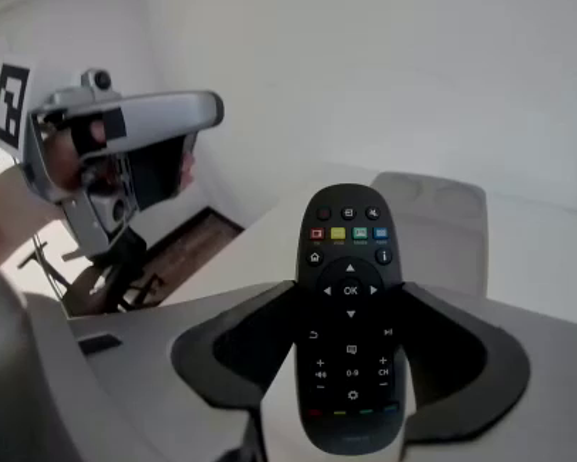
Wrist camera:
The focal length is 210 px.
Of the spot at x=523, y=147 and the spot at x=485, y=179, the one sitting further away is the spot at x=485, y=179.
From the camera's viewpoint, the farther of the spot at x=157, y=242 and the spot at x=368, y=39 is the spot at x=157, y=242.
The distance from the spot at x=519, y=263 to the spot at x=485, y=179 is 0.199 m.
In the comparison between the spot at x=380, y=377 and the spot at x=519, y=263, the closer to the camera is the spot at x=380, y=377.
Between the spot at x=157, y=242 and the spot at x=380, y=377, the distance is 2.188 m.
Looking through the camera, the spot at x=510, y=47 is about 0.138 m away.
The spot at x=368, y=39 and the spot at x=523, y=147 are 0.390 m apart.
